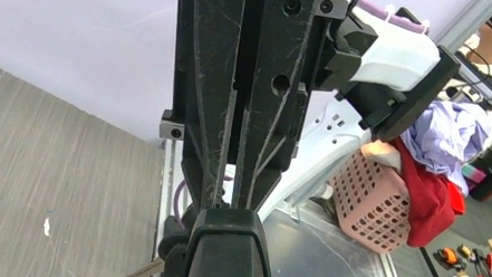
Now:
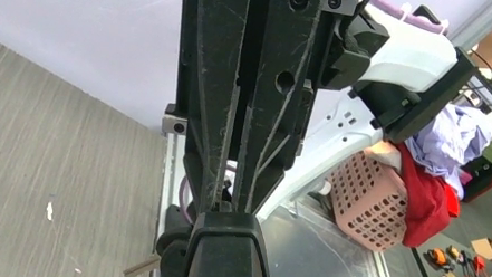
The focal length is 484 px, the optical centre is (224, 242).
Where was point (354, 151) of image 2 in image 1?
[347, 152]
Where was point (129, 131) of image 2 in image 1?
[126, 145]
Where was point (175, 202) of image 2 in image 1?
[173, 213]
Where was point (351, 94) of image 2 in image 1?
[338, 97]
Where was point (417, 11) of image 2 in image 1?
[399, 13]
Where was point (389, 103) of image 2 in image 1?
[376, 103]
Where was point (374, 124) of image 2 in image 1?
[362, 125]
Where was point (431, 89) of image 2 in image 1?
[416, 88]
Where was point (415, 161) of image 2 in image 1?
[415, 160]
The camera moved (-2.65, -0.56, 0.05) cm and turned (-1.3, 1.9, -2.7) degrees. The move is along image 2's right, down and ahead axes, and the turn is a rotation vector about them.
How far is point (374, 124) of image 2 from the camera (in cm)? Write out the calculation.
In image 1: (362, 125)
Lens distortion: small
With the camera's turn undone = (362, 125) rotated by (1.3, -1.9, 2.7) degrees = (351, 121)
Disparity in x = 351 − 374 = -23 px
Pixels from centre = 351 − 224 = 127 px
Depth = (focal length × move right − pixels from centre × move ahead) ÷ disparity = (484 × (-2.65) − 127 × 0.05) ÷ (-23) = (-1282.6 − 6.35) ÷ (-23) = -1288.95 ÷ (-23) = 56.0 cm
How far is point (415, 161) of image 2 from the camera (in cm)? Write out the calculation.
In image 1: (415, 160)
Lens distortion: small
With the camera's turn undone = (415, 160) rotated by (1.3, -1.9, 2.7) degrees = (401, 158)
Disparity in x = 401 − 415 = -14 px
Pixels from centre = 401 − 224 = 177 px
Depth = (focal length × move right − pixels from centre × move ahead) ÷ disparity = (484 × (-2.65) − 177 × 0.05) ÷ (-14) = (-1282.6 − 8.85) ÷ (-14) = -1291.45 ÷ (-14) = 92.2 cm
